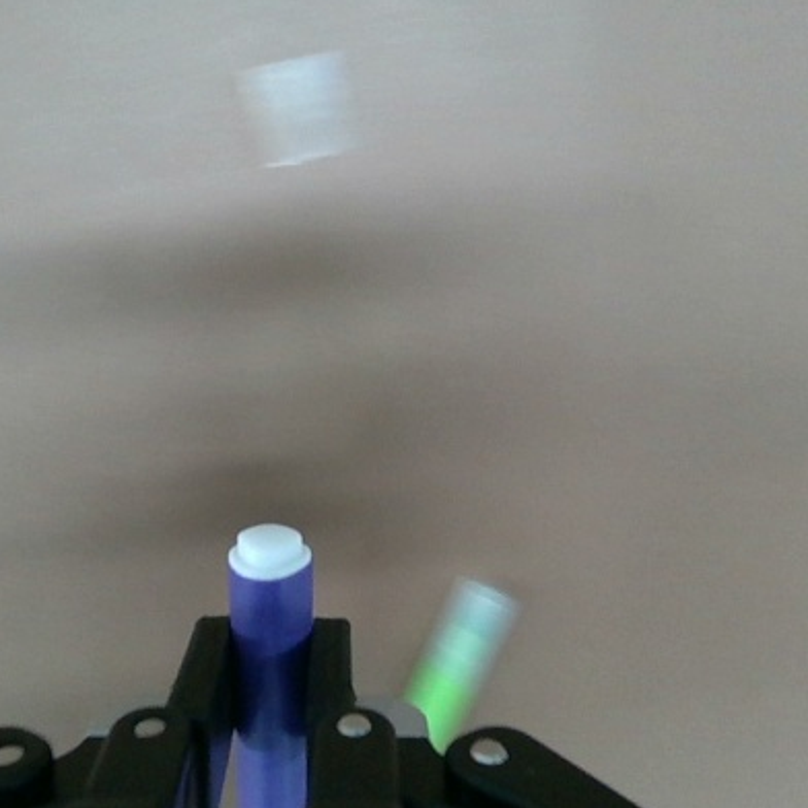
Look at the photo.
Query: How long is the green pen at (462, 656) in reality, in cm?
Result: Looks like 5.8 cm.
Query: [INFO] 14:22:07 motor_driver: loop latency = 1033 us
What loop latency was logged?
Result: The logged loop latency was 1033 us.
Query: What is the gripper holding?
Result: The gripper is holding a purple-blue, marker-like cylinder with a white end.
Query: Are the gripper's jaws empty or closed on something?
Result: The jaws are closed on an object.
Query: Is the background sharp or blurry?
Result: Blurry
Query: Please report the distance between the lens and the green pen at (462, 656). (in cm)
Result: It's roughly 29.1 cm from the lens.
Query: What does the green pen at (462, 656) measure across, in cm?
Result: Something like 2.5 cm.
